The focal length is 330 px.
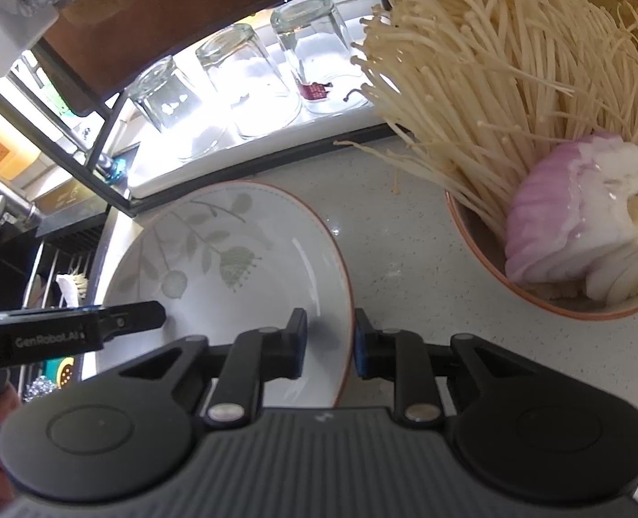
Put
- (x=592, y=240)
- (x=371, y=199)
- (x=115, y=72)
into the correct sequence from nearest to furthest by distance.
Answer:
(x=592, y=240) → (x=371, y=199) → (x=115, y=72)

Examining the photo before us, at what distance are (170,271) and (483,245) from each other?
18.1 centimetres

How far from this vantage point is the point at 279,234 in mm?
173

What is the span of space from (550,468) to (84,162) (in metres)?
0.34

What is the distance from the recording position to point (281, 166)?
0.809ft

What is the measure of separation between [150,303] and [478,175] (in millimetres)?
187

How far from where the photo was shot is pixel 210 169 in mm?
254

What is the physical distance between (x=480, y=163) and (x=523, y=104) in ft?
0.09

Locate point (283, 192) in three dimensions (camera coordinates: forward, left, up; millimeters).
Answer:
(165, 18, 33)

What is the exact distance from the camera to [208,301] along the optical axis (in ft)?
0.64

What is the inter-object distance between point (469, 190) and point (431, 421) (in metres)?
0.09

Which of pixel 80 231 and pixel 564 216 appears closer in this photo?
pixel 564 216

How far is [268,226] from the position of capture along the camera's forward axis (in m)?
0.18

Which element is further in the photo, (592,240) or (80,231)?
(80,231)

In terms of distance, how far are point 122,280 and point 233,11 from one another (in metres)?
0.21

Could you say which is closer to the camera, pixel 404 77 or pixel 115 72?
pixel 404 77

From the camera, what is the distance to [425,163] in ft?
0.40

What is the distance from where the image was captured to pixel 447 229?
18.4cm

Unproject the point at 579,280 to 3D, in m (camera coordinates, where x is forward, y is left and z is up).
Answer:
(0.085, -0.085, -0.009)

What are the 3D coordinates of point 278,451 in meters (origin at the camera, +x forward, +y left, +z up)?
(0.048, 0.007, -0.032)

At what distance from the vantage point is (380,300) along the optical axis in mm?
182

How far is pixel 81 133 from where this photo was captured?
300 mm

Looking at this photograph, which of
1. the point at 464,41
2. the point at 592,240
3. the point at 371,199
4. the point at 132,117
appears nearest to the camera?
the point at 592,240
